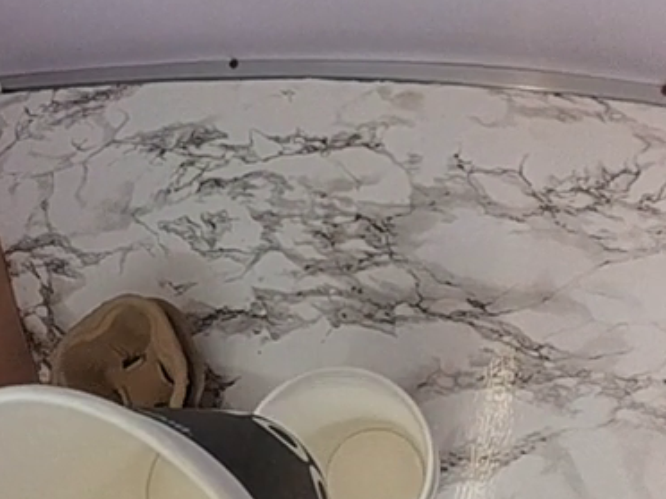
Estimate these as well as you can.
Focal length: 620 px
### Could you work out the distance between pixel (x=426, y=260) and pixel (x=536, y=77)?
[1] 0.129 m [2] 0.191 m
2

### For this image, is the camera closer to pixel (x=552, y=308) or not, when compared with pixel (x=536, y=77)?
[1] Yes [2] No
1

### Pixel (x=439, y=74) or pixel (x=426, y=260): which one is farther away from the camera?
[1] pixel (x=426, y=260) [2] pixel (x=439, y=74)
2

